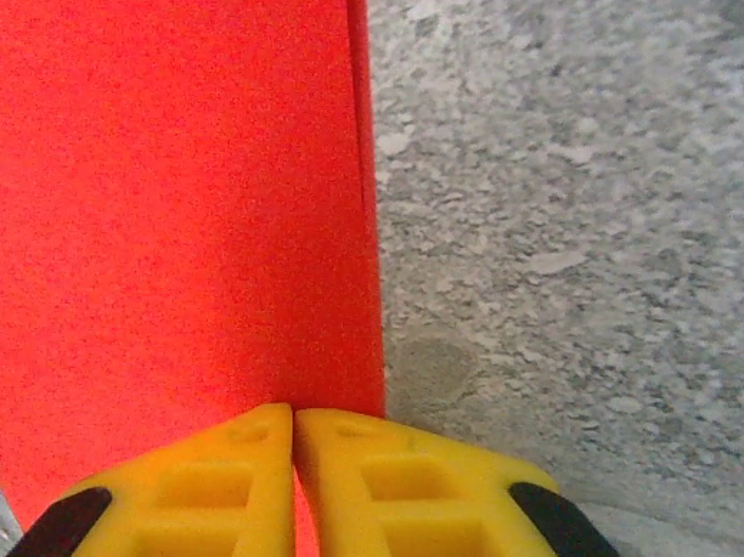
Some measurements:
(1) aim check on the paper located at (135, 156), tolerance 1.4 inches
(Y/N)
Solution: N
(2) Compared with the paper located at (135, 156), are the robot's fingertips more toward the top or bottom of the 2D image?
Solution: bottom
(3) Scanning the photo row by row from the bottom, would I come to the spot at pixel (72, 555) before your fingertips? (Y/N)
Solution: Y
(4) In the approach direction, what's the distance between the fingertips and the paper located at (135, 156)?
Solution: 6 millimeters
